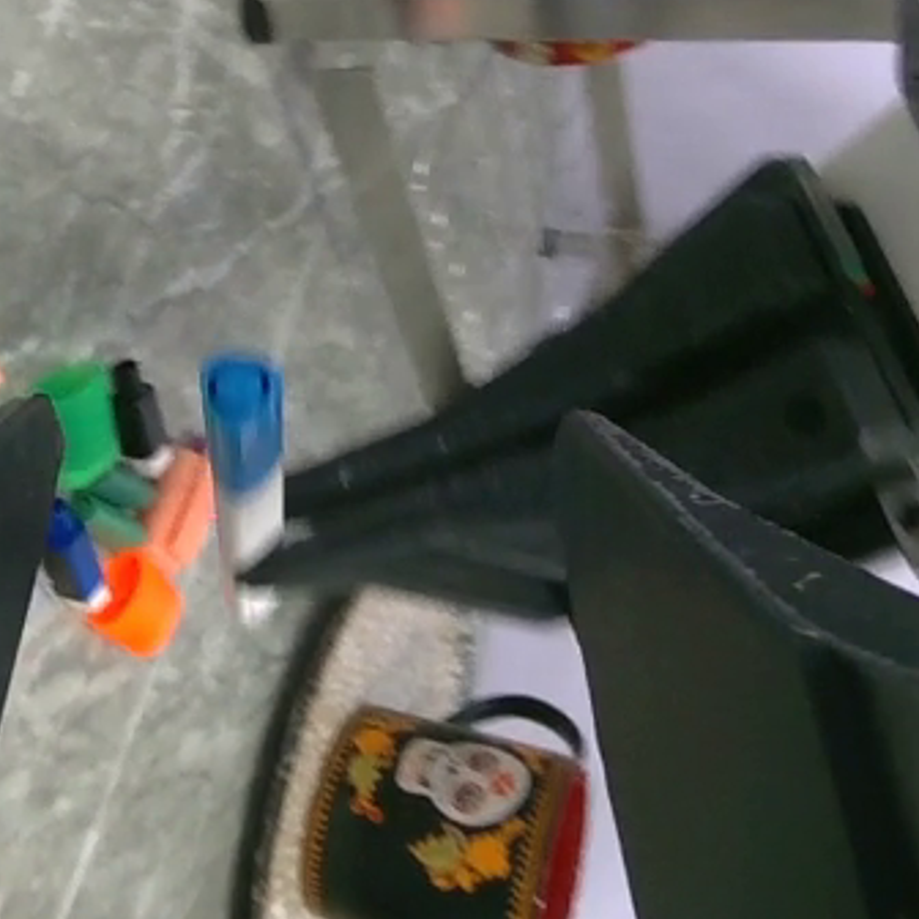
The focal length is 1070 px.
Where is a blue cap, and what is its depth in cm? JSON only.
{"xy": [242, 411], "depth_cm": 15.9}
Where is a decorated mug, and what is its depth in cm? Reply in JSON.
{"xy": [447, 821], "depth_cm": 47.7}
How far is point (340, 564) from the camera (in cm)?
21.0
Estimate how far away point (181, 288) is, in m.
0.382
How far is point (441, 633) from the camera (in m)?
0.649
